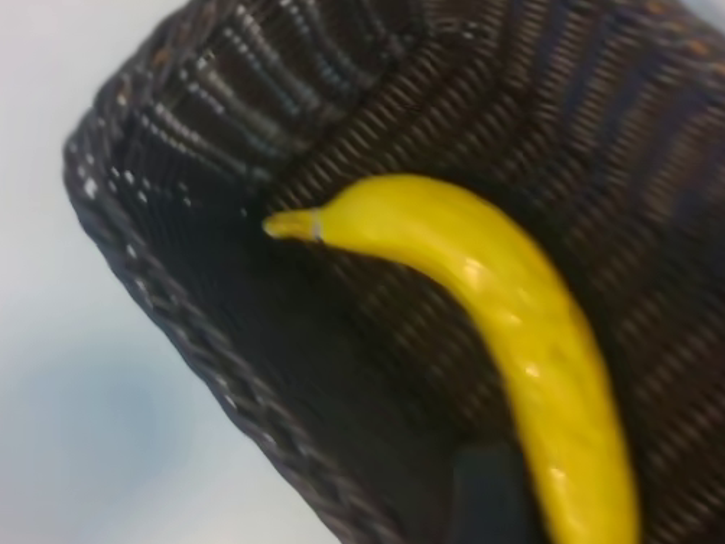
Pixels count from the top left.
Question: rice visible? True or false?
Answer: false

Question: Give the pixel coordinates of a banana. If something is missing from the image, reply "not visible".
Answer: (526, 341)

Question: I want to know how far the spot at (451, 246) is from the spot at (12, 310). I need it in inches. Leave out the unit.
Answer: 8.1

